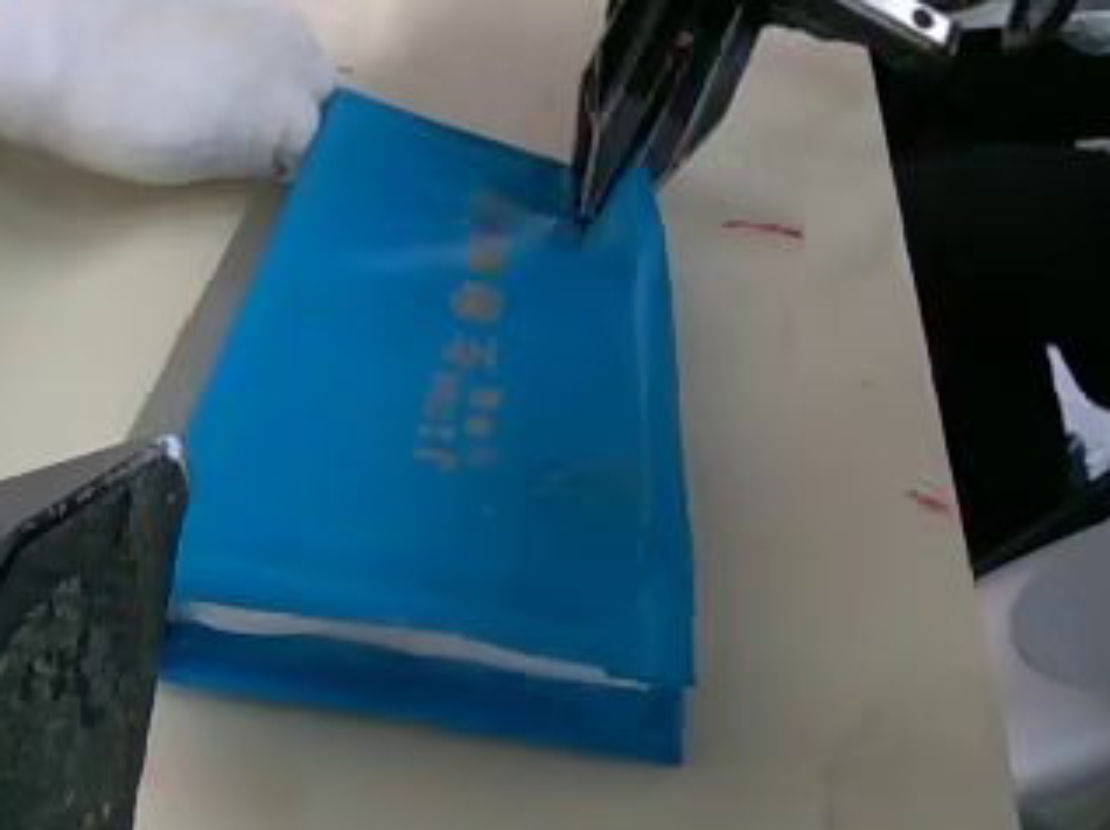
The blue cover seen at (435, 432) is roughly 8.1 centimeters across.
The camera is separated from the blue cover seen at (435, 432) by 23.5 centimeters.
